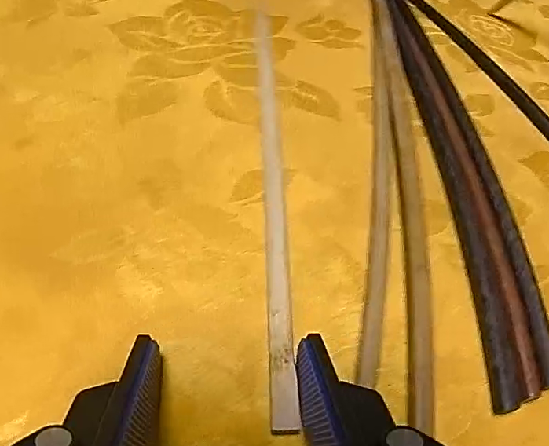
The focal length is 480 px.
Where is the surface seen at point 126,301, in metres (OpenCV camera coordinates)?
(-0.043, 0.023, 0.136)

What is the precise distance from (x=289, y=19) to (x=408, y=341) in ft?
0.53

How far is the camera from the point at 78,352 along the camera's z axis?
4.97 inches

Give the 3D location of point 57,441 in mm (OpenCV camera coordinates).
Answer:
(-37, 39, 72)

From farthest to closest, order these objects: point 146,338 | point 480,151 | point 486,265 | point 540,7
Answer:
point 540,7, point 480,151, point 486,265, point 146,338

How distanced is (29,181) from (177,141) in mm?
56

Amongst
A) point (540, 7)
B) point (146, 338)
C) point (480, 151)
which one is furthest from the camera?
point (540, 7)

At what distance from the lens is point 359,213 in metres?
0.16

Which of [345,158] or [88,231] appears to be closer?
[88,231]

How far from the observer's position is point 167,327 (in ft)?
0.44

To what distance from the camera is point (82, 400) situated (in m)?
0.09

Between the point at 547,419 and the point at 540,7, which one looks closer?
the point at 547,419

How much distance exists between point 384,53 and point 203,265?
0.415 ft

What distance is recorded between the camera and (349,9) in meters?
0.23

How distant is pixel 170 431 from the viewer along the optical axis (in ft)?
0.38

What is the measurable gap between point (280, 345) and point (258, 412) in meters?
0.02

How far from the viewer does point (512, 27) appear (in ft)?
0.78

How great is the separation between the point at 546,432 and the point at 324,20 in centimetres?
19.8

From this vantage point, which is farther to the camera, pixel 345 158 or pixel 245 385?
pixel 345 158

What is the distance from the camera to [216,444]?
0.380 ft

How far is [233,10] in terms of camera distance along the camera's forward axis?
22.1 centimetres

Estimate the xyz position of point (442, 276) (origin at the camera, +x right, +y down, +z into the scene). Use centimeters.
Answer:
(5.4, 1.7, 14.8)

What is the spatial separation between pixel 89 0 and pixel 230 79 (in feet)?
0.34
